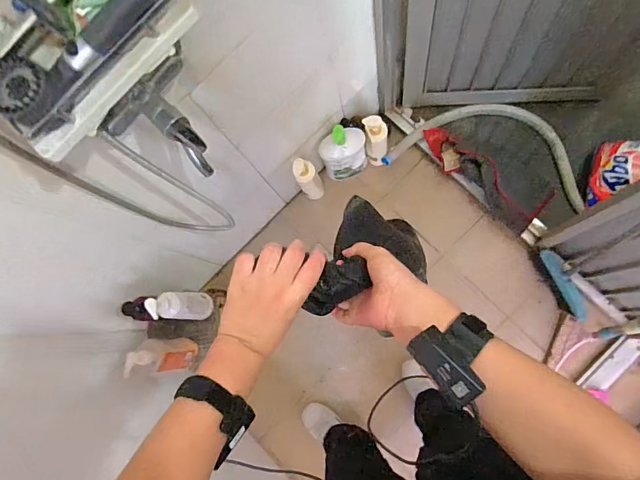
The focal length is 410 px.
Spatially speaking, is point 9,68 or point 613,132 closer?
point 9,68

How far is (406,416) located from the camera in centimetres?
134.5

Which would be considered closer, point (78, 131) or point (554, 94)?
point (78, 131)

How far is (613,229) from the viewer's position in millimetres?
941

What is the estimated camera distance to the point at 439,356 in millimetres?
339

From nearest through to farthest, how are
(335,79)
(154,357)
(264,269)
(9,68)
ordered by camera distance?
(264,269), (9,68), (154,357), (335,79)

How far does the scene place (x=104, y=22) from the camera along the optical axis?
0.504 m

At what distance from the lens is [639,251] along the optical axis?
3.321 feet

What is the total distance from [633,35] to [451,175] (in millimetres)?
619

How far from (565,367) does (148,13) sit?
1.407m

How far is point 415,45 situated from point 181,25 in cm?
84.6

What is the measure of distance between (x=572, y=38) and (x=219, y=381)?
1.342 m

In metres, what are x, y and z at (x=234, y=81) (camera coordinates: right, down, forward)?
(-0.176, -0.329, 0.910)

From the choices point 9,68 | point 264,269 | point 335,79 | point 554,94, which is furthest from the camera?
point 554,94

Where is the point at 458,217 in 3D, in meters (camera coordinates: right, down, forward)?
(0.499, -0.078, 1.452)

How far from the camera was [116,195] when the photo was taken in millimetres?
871

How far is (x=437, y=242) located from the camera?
148.3 centimetres

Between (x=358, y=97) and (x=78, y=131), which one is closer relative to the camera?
(x=78, y=131)

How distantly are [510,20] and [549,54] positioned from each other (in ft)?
0.649

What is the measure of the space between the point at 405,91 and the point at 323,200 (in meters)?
0.471

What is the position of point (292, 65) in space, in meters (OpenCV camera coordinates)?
(-0.061, -0.419, 1.045)

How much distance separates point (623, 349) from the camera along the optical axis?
1.263m

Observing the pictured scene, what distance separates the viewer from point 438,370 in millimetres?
338
